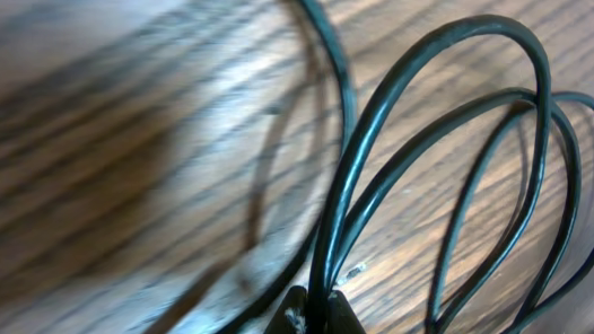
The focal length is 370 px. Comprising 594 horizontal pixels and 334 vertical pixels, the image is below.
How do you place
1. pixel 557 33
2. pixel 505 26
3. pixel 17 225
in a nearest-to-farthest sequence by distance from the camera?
pixel 17 225, pixel 505 26, pixel 557 33

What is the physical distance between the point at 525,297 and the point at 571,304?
0.183 ft

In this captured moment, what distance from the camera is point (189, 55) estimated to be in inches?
3.63

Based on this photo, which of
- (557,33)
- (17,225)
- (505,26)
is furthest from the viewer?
(557,33)

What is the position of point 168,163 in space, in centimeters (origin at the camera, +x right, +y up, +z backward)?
(-3.2, 0.1, -9.5)

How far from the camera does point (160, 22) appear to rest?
88 millimetres

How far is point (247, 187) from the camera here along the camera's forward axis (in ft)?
0.347

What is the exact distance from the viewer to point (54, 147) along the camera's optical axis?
0.084m

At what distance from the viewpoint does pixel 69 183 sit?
0.285ft

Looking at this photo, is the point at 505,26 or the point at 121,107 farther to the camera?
the point at 505,26

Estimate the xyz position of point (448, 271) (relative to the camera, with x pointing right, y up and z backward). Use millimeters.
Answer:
(65, -45, -152)

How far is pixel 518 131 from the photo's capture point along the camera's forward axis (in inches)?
6.02

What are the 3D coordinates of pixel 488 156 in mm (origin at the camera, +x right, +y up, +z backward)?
(80, 5, -148)

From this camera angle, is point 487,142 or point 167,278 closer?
point 167,278

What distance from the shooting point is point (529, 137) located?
157 millimetres

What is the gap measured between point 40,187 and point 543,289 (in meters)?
0.226

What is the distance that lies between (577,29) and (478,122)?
72mm

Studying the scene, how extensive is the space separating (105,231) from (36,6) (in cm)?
5.1

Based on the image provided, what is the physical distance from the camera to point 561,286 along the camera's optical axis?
0.200 meters

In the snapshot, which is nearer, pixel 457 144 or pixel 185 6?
pixel 185 6

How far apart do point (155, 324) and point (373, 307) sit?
77 millimetres

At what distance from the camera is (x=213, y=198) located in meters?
0.102

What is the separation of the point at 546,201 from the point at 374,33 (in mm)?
132
